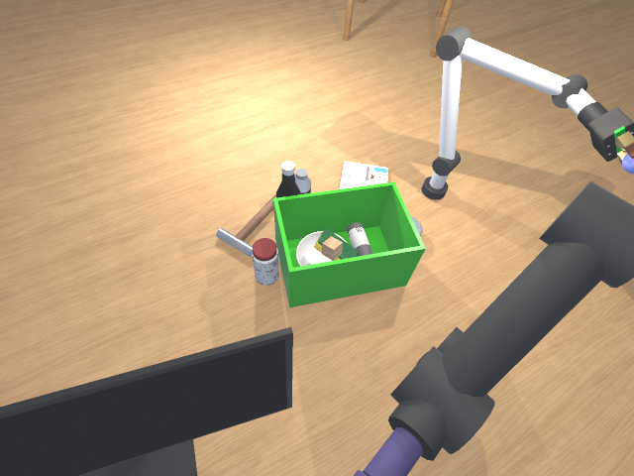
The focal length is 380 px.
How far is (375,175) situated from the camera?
1.157 meters

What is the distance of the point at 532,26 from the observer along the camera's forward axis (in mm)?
1816

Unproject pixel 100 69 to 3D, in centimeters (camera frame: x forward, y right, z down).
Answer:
(141.0, -81.1, -62.9)

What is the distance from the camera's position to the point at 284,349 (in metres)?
0.431

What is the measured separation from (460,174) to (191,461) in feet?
3.451

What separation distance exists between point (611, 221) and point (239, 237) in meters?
0.770

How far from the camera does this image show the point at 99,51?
4.862 feet

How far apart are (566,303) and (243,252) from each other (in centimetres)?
71.2

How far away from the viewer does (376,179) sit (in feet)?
3.758

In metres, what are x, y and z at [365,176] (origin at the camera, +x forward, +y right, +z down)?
(1.152, 0.147, -0.189)

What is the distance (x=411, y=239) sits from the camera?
858 mm

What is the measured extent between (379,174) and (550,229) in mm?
725

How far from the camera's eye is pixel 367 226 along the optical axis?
3.420ft

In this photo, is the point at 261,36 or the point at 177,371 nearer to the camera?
the point at 177,371

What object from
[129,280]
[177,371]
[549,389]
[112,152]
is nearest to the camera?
[177,371]

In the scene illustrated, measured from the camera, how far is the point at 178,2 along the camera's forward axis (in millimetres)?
1750

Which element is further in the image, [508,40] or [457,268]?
[508,40]
